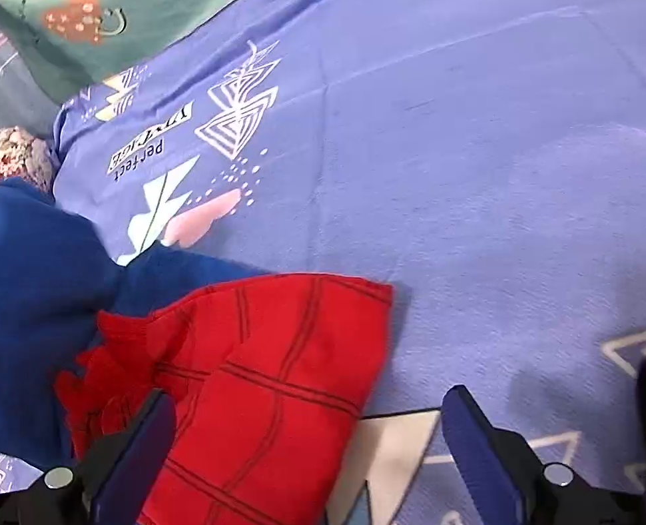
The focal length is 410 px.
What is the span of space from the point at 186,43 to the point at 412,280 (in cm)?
59.4

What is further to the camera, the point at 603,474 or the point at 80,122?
the point at 80,122

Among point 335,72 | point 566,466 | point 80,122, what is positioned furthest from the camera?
point 80,122

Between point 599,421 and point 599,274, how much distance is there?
0.068 metres

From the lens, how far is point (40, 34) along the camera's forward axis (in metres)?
0.564

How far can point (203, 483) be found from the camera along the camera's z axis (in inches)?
6.08

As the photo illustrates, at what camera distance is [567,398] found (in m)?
0.140

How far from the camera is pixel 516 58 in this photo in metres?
0.257

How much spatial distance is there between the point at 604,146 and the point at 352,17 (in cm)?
30.2

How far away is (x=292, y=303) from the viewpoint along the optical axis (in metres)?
0.201

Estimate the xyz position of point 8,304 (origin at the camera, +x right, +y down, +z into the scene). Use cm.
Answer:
(-18.1, 2.2, 18.5)

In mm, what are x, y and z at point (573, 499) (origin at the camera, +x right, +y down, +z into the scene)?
(51, 47, 61)

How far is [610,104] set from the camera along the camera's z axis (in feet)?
0.659

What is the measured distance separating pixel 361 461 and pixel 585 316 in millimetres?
119

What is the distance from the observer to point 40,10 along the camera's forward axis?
508mm

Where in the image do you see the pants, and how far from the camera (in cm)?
(264, 404), 17.4 cm

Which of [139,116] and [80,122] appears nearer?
[139,116]

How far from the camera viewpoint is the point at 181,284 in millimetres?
282
